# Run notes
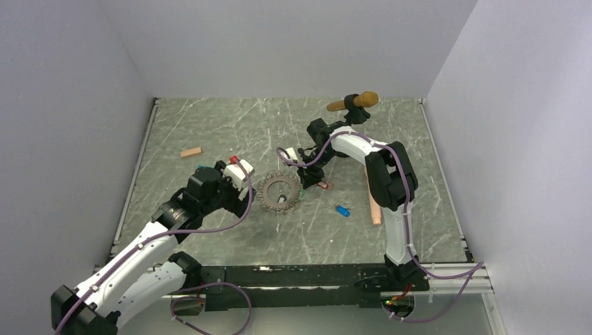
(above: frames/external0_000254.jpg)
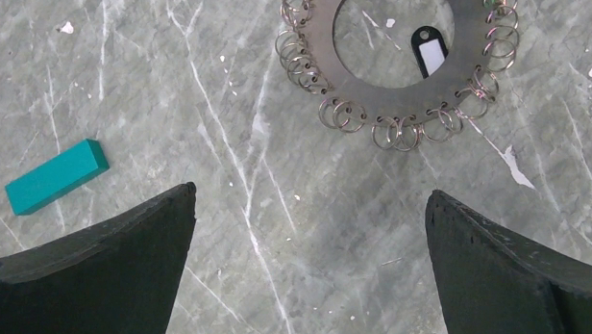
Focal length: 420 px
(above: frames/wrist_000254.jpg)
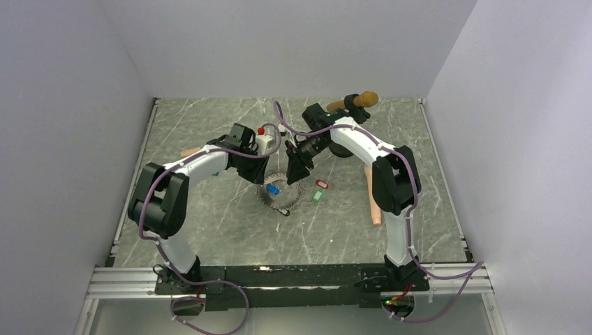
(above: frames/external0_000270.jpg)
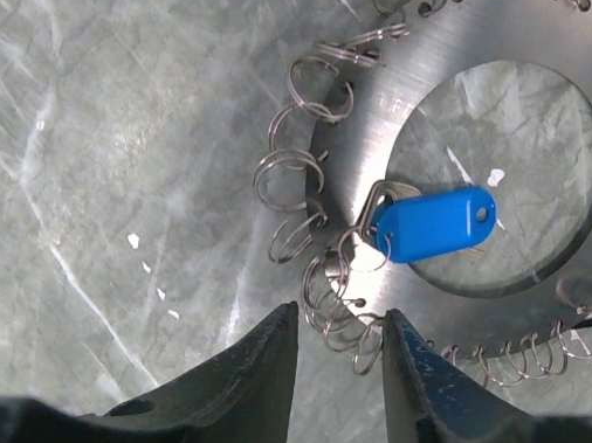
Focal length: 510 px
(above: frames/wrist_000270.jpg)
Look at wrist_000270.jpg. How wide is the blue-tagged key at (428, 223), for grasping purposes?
Approximately 22mm.
